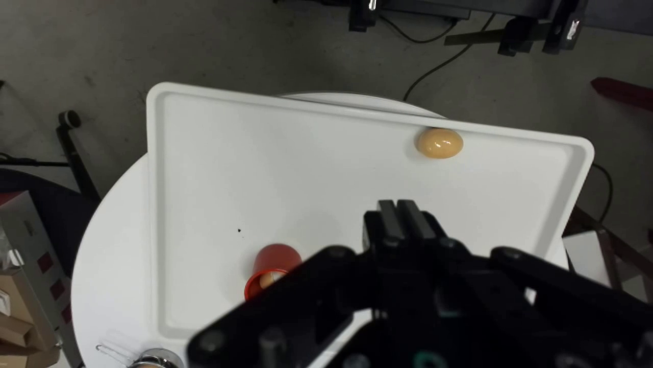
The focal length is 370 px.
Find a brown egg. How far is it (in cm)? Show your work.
Position in the image: (441, 141)
Endpoints: (417, 143), (462, 143)
Size in the image = 462 − 417 = 45 px
Real size ≈ 6.4 cm
Depth = focal length × real size ÷ size in the image = 370 × 6.4 ÷ 45 = 52.6 cm
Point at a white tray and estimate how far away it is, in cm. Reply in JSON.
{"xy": [275, 166], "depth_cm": 59.5}
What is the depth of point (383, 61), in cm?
132.7
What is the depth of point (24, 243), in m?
0.845
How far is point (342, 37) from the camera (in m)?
1.299
